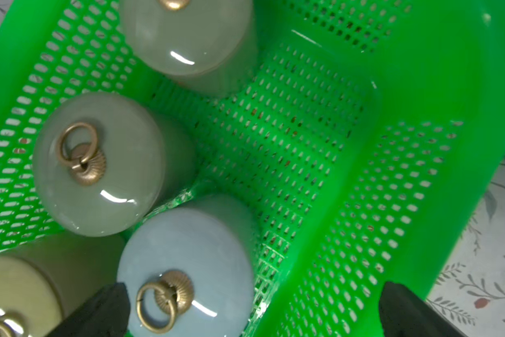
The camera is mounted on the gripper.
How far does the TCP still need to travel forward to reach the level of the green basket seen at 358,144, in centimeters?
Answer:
15.0 cm ahead.
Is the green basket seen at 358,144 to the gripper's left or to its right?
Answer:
Right, judging by the image.
